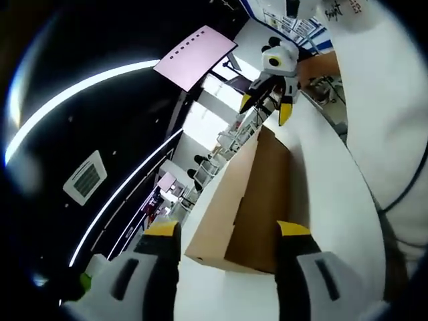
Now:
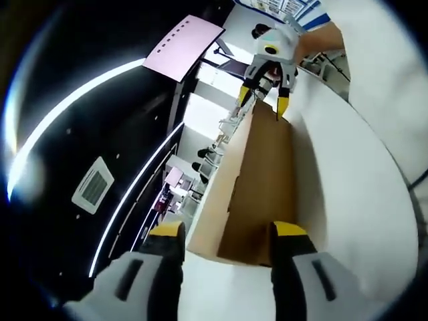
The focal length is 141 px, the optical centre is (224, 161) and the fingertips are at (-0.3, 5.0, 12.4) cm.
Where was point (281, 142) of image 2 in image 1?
[280, 166]
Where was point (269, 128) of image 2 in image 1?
[270, 154]
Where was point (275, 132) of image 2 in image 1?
[275, 158]
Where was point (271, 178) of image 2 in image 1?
[269, 198]
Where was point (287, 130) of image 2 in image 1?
[285, 154]
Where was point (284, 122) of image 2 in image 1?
[284, 148]
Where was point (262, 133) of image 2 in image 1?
[265, 159]
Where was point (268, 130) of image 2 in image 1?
[270, 156]
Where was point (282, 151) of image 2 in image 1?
[280, 175]
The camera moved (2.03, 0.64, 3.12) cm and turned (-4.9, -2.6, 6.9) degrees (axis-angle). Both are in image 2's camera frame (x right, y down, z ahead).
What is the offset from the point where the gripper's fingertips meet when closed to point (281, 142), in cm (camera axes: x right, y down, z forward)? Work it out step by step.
Match in image 1: (280, 166)
Lens distortion: small
Corrected for the turn = (280, 166) rotated by (4.9, 2.6, -6.9) degrees = (287, 147)
Shift in x = 287 − 281 = 6 px, too small to triangulate
Estimated depth ≈ 22.9 cm
Right of the camera ≈ 9.9 cm
Down from the camera ≈ -3.4 cm
Offset = (right, down, depth) − fingertips = (9.9, -3.4, 22.9) − (-0.3, 5.0, 12.4) = (10.2, -8.4, 10.5) cm
Between the fingers? no
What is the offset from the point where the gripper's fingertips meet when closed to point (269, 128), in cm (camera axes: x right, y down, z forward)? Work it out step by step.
Match in image 1: (270, 154)
Lens distortion: small
Corrected for the turn = (270, 154) rotated by (4.9, 2.6, -6.9) degrees = (276, 136)
Shift in y = 136 − 128 = 8 px, too small to triangulate
Estimated depth ≈ 22.7 cm
Right of the camera ≈ 7.5 cm
Down from the camera ≈ -5.6 cm
Offset = (right, down, depth) − fingertips = (7.5, -5.6, 22.7) − (-0.3, 5.0, 12.4) = (7.8, -10.6, 10.3) cm
Between the fingers? no
